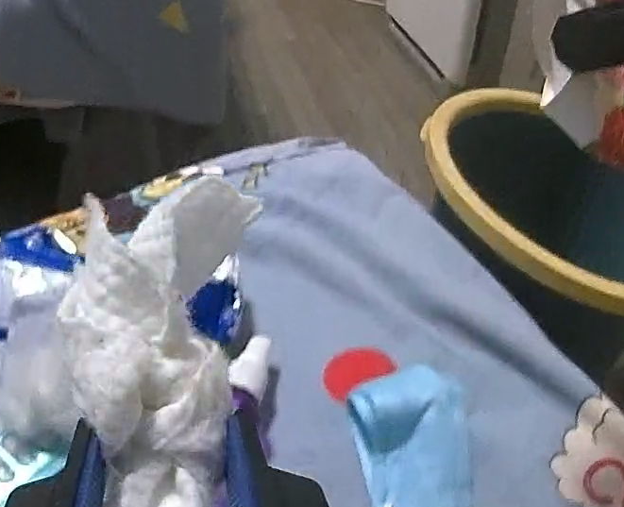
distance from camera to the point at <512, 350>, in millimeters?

325 millimeters.

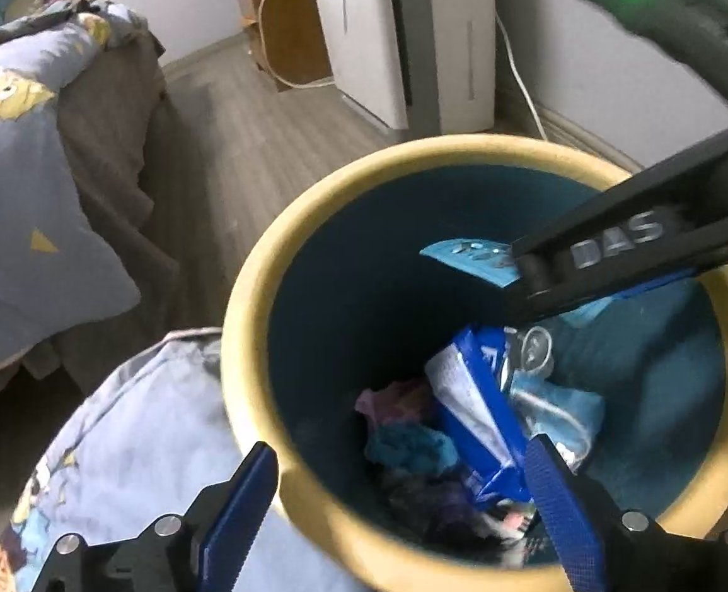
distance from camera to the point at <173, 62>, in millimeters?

2160 millimeters.

